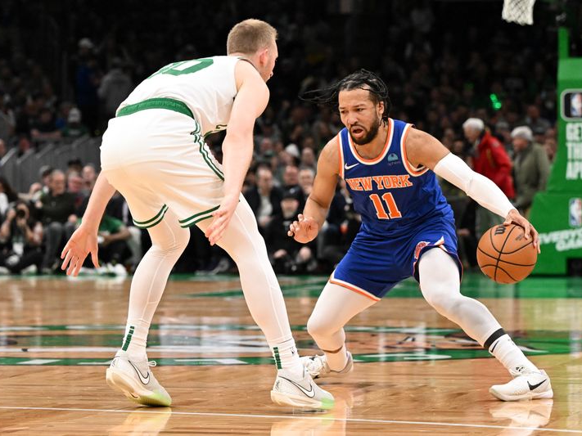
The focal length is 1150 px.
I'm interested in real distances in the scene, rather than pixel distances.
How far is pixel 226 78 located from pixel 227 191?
0.60 m

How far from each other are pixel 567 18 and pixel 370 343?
8071 millimetres

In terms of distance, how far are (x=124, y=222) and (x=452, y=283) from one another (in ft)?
36.6

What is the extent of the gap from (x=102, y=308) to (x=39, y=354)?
11.0ft

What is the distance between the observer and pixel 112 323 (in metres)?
8.98

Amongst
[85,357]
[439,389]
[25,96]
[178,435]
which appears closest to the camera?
[178,435]

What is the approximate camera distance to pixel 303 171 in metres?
15.4

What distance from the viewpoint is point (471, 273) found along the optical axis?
598 inches

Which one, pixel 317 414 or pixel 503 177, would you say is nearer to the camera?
pixel 317 414

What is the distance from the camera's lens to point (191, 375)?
20.0 feet

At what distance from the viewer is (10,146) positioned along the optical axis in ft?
72.1

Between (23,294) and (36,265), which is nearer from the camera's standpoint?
(23,294)

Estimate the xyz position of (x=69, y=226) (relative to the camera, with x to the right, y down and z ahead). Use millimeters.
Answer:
(-3110, 127, 16142)

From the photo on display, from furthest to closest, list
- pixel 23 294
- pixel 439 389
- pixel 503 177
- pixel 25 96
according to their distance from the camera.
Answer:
pixel 25 96, pixel 503 177, pixel 23 294, pixel 439 389

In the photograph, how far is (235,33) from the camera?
538 cm

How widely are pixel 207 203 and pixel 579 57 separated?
10.5 meters

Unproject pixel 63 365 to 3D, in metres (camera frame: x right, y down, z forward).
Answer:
(-1.30, 0.84, 6.54)

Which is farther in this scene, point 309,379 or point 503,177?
point 503,177

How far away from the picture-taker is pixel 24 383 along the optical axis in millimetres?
5833

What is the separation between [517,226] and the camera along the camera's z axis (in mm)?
5351

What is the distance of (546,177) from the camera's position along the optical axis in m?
15.4

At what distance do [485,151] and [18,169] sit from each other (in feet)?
30.7

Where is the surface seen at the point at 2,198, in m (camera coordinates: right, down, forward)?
(-4.30, -0.29, 17.08)
